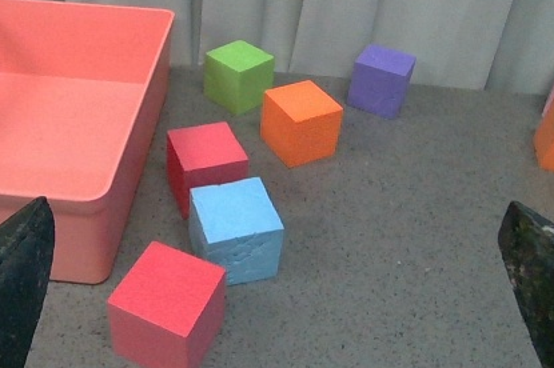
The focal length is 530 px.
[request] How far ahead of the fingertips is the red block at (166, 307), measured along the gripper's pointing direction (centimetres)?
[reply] Approx. 15 centimetres
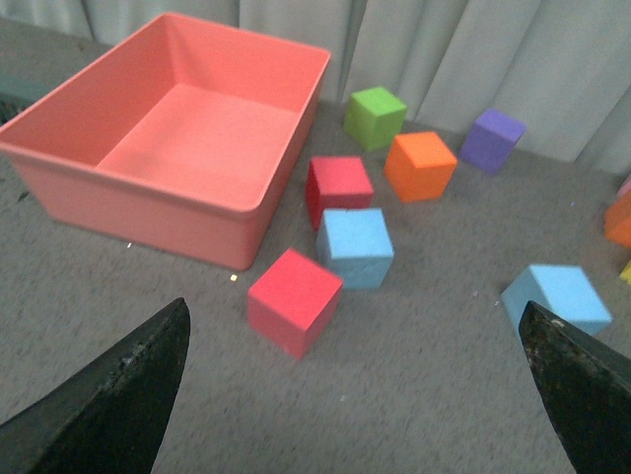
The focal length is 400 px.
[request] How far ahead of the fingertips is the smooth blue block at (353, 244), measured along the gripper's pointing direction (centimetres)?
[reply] Approx. 24 centimetres
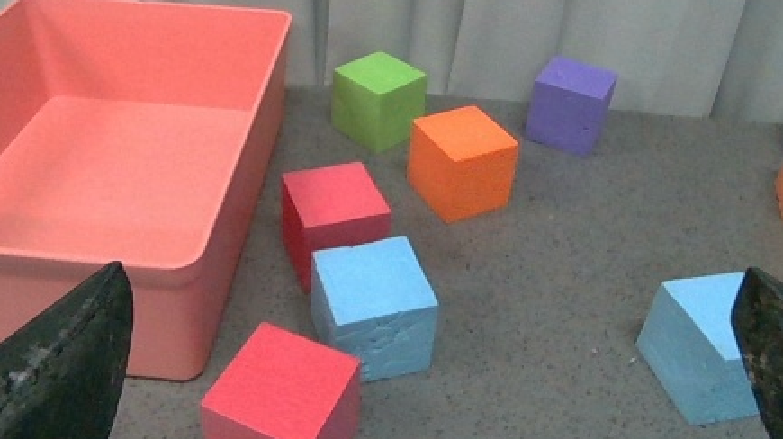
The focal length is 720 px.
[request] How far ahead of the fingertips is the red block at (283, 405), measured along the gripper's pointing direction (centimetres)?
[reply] Approx. 16 centimetres
